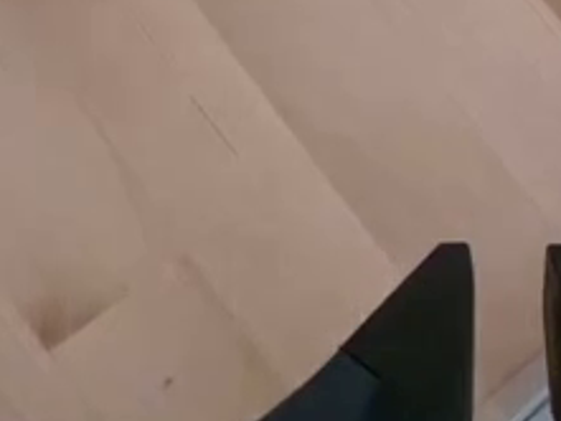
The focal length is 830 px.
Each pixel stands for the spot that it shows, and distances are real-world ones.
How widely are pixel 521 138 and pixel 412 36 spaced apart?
4.8cm

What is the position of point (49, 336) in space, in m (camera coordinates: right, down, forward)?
(-0.064, 0.035, 0.256)

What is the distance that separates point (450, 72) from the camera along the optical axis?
0.836 ft

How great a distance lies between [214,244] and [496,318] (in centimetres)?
8.7

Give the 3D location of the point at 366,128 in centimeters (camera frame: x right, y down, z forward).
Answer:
(2.8, -2.6, 25.5)

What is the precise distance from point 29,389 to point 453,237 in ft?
0.421

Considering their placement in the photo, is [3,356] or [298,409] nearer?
[298,409]

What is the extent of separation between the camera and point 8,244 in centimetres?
26.0

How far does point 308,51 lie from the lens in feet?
0.856

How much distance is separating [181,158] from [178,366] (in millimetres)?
61

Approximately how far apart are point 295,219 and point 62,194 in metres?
0.070

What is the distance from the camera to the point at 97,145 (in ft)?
0.861

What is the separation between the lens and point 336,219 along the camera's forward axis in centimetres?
25.2

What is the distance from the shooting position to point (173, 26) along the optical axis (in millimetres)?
267

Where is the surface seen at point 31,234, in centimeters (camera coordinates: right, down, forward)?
(-7.1, 0.6, 26.1)

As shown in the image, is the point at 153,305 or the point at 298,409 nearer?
the point at 298,409

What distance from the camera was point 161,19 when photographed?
10.53 inches

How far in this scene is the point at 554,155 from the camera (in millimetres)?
248

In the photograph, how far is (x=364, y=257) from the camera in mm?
249

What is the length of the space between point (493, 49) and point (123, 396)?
0.153 metres
